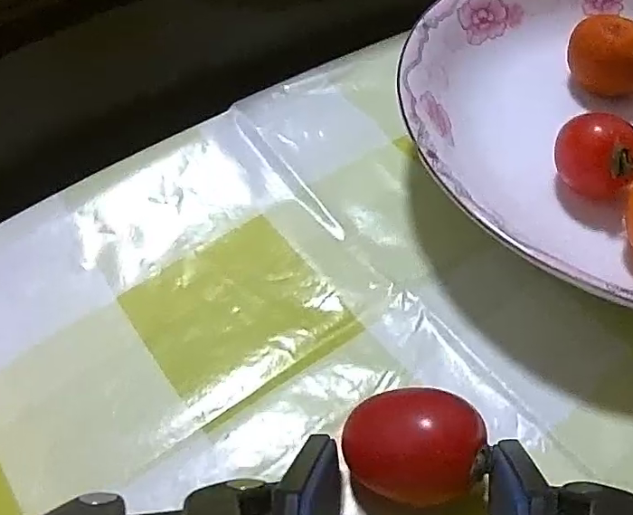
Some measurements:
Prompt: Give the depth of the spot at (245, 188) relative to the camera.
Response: Roughly 9 inches

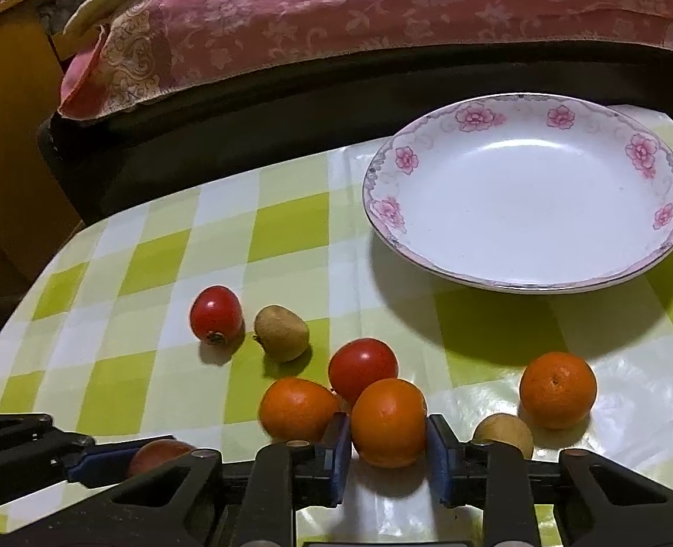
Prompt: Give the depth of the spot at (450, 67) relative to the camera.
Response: Roughly 12 inches

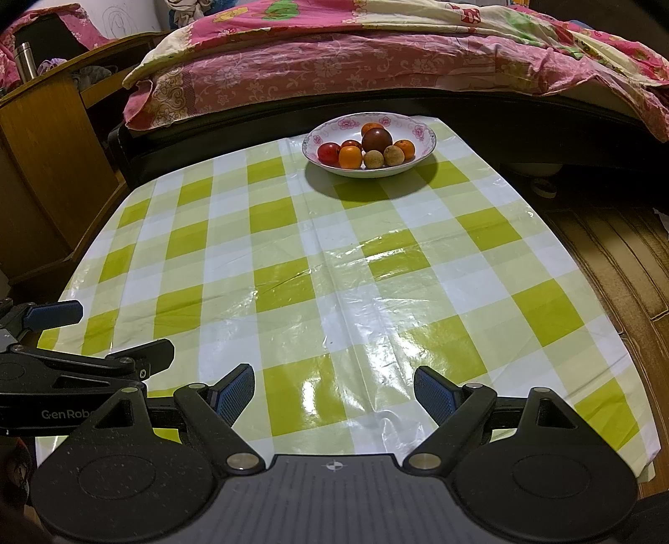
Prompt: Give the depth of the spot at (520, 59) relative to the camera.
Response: Roughly 15 inches

